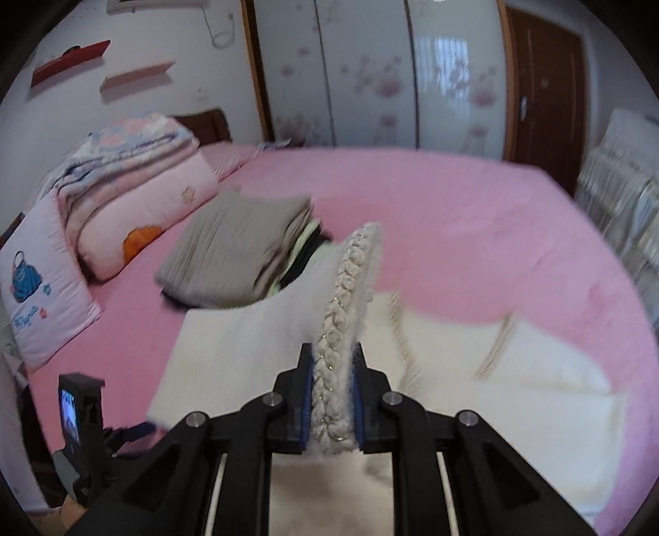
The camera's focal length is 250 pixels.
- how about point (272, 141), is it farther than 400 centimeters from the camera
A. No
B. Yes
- A
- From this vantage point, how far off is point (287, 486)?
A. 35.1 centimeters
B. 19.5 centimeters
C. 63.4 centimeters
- B
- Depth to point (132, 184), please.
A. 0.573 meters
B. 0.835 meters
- A
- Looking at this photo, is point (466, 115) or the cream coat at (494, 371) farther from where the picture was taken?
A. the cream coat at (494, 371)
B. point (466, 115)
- B
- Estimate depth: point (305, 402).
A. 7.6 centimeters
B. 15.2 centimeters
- A
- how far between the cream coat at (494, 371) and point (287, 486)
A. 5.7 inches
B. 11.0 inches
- B
